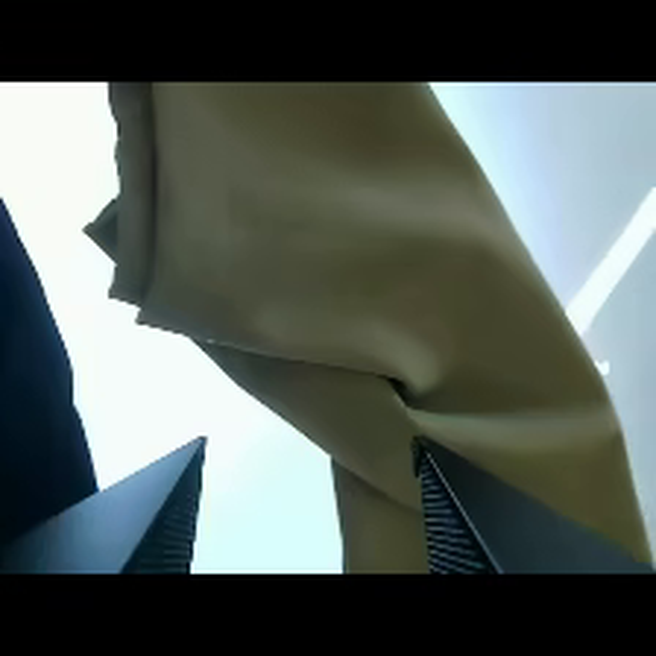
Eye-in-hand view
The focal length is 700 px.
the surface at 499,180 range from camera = 10.4 inches
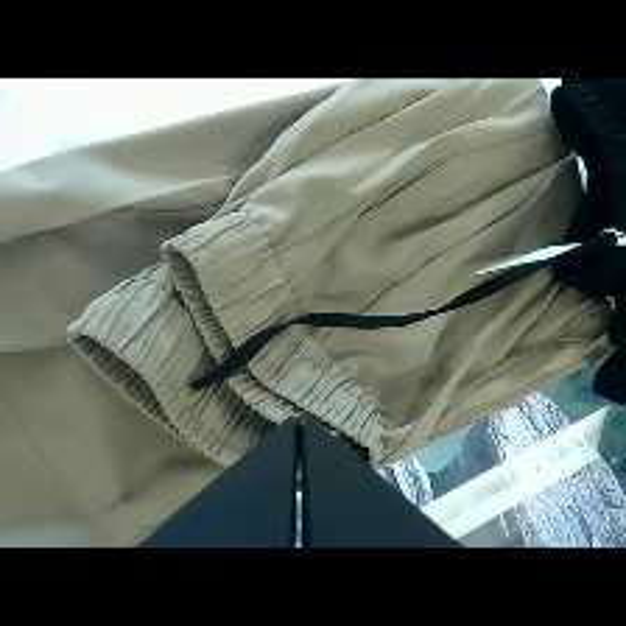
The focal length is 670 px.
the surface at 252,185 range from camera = 15.7 inches
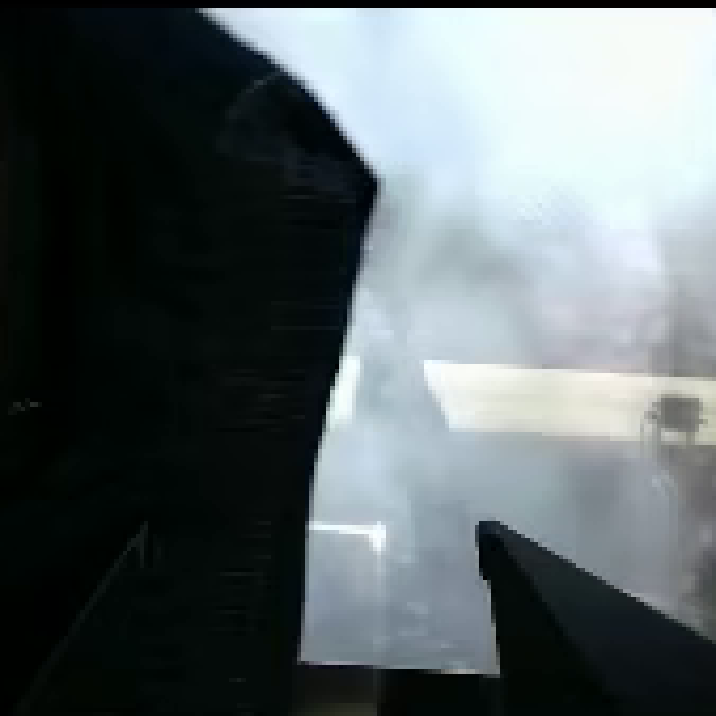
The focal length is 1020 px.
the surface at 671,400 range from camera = 12.4 inches
